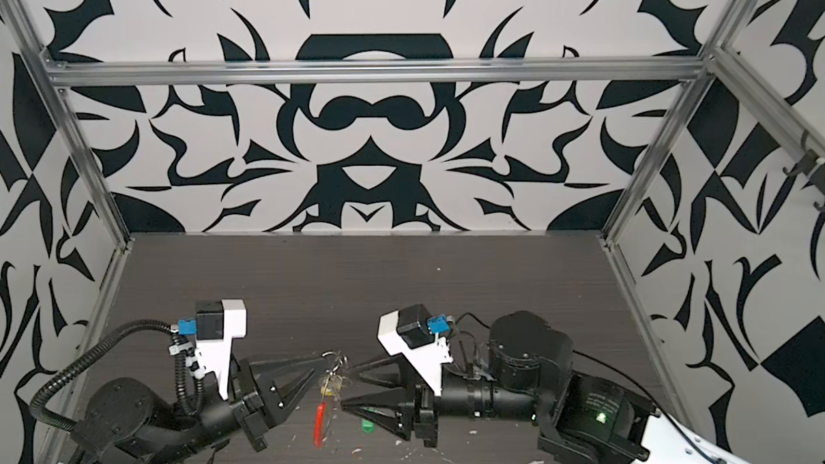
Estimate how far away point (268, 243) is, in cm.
124.7
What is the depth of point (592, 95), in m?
1.019
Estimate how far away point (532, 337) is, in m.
0.456
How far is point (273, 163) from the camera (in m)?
1.129
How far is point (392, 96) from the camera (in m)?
1.003
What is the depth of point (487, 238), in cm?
123.6
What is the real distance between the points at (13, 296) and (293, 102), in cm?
61.4
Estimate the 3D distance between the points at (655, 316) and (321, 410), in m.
0.910
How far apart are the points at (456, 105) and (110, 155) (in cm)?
73.1
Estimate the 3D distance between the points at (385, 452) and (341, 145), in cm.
62.8
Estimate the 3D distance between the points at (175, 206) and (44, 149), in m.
0.295
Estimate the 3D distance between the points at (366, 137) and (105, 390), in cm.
79.6
